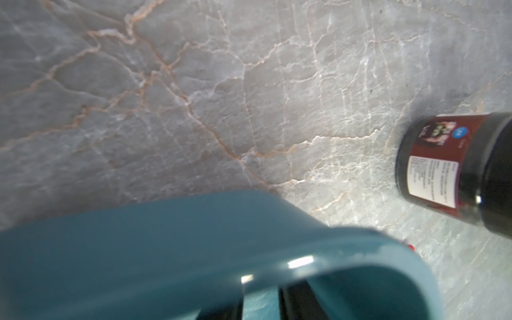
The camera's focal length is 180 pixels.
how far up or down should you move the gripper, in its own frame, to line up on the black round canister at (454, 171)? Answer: Up 0.033m
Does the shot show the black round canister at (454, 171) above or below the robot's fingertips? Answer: Above
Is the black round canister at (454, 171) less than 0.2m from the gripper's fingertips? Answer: Yes
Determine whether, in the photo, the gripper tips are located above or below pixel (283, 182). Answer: Below
